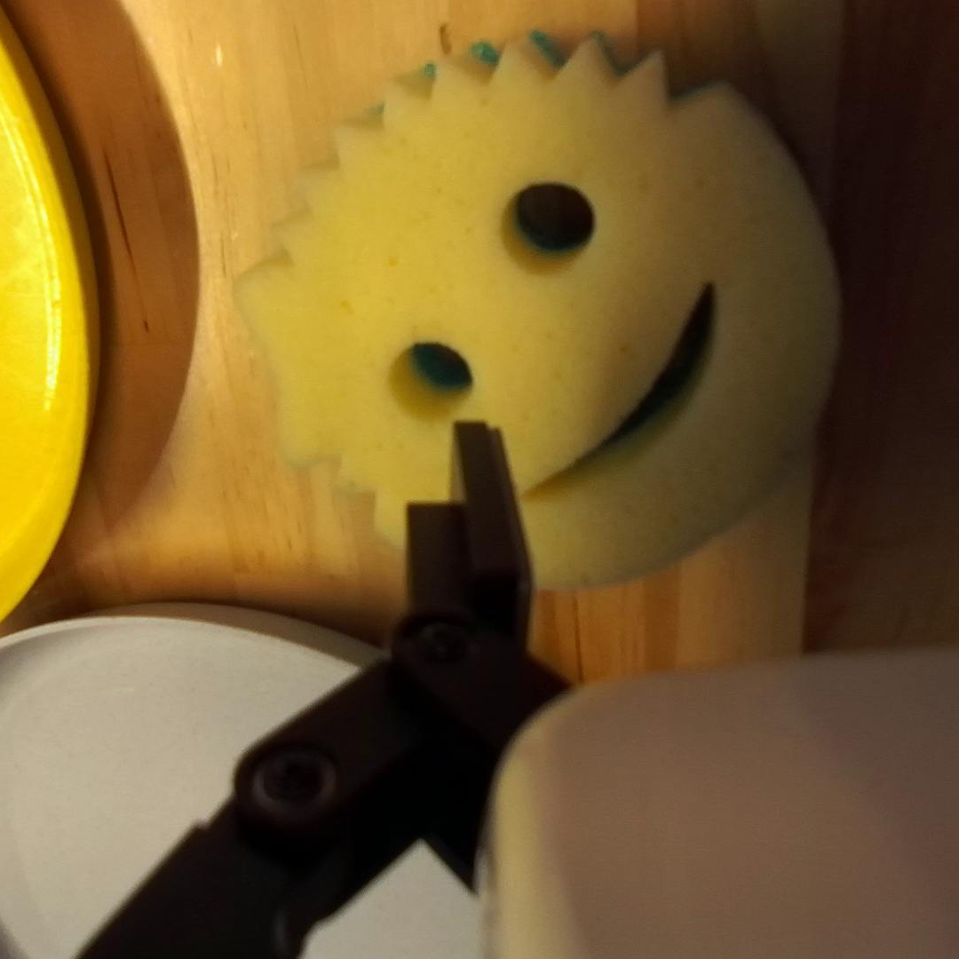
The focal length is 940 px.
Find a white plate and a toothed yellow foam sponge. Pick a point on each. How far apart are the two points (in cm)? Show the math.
White plate: pixel (67, 744), depth ≈ 29.1 cm
Toothed yellow foam sponge: pixel (546, 274), depth ≈ 16.1 cm
Offset across the image ≈ 17.2 cm
Depth offset = 29.1 − 16.1 = 13.0 cm
Distance = √(offset across the image² + depth offset²) = √(17.2² + 13.0²) = 21.6 cm
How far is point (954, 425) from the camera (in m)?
0.190
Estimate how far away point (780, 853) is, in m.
0.064
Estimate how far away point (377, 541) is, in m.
0.236
